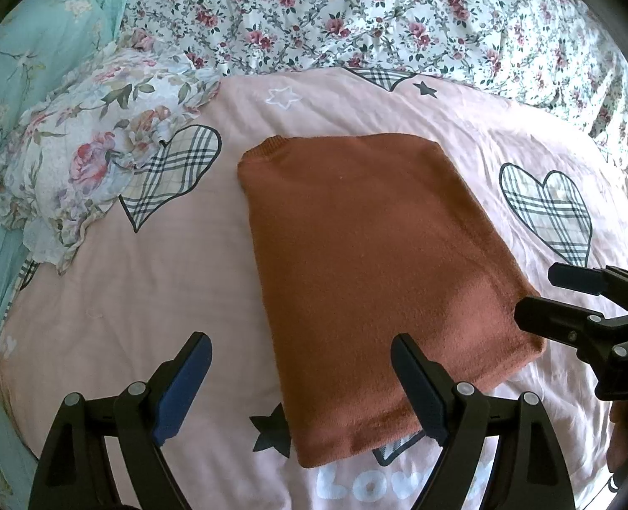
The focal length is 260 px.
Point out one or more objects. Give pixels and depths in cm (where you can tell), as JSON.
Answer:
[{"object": "rose-print quilt", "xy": [390, 26]}, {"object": "rust-brown knit garment", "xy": [369, 256], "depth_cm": 20.3}, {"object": "pink bed sheet", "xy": [173, 285], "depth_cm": 23.4}, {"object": "floral frilled pillow", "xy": [88, 151]}]

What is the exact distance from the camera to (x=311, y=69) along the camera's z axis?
1.274ft

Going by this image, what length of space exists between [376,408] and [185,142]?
0.404 m

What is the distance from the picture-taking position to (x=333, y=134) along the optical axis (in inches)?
12.34

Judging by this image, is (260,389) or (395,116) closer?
(260,389)

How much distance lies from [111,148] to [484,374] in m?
0.536

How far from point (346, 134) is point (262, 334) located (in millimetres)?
264

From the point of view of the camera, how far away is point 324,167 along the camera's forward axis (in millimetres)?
254

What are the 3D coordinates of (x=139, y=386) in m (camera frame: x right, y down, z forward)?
(-0.057, 0.043, 0.062)

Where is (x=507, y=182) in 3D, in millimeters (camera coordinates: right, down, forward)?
(283, -108, 287)

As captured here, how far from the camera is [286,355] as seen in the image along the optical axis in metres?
0.177

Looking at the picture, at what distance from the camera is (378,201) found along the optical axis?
230 mm

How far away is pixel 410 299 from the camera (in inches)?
7.22

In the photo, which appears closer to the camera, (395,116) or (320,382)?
(320,382)

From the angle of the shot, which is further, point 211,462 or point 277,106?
point 277,106

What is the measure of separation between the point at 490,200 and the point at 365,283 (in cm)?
23.0

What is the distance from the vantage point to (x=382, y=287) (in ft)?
0.621

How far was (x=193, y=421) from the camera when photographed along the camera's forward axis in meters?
0.169
